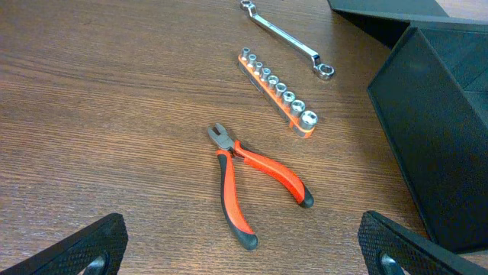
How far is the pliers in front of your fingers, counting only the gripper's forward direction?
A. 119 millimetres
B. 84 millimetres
A

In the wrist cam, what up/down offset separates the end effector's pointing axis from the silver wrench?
15 millimetres up

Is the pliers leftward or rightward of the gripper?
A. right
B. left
B

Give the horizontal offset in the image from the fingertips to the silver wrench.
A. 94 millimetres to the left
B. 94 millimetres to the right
B

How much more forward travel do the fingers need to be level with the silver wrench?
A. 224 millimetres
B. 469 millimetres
A

